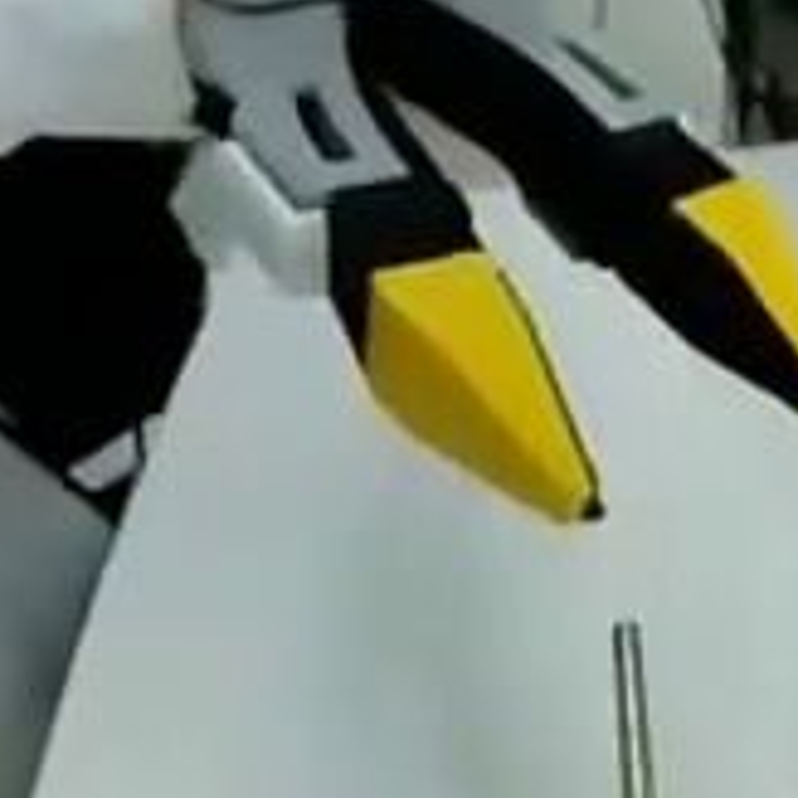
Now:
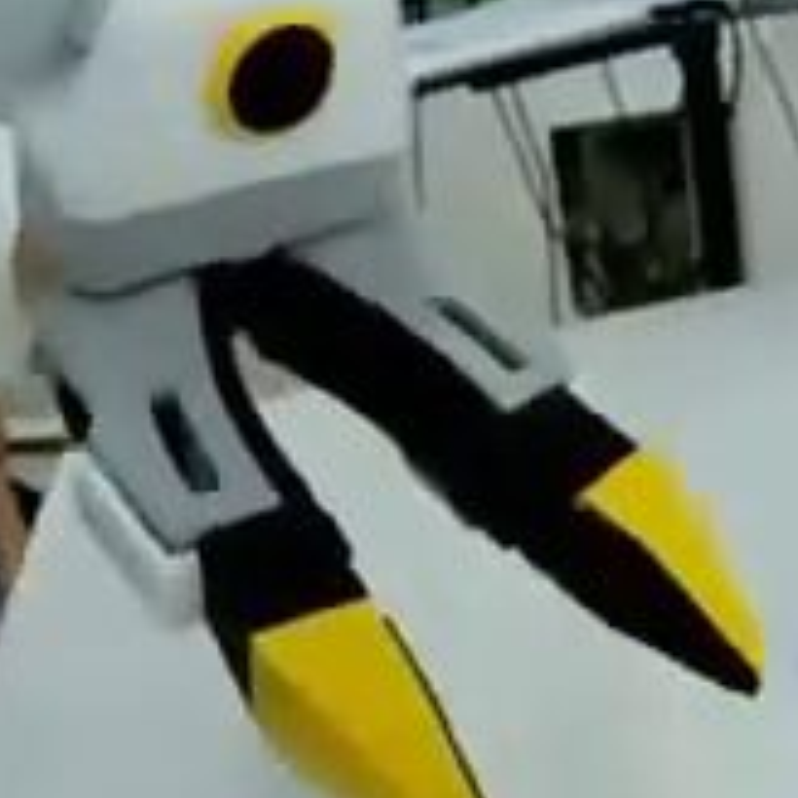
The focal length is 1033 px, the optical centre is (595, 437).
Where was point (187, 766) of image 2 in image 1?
[353, 528]
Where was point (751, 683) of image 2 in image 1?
moved
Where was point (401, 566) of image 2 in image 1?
[576, 355]
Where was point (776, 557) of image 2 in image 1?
out of view
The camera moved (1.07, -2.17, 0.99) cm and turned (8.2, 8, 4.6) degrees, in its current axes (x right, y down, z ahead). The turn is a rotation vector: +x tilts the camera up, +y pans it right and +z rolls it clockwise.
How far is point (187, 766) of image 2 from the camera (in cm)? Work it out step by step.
Same point in image 1: (353, 528)
Lens distortion: too large to triangulate
Depth by eye ≈ 30.2 cm
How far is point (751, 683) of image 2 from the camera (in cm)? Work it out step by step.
Same point in image 1: it moved, so can't triangulate
Depth by eye ≈ 18.0 cm
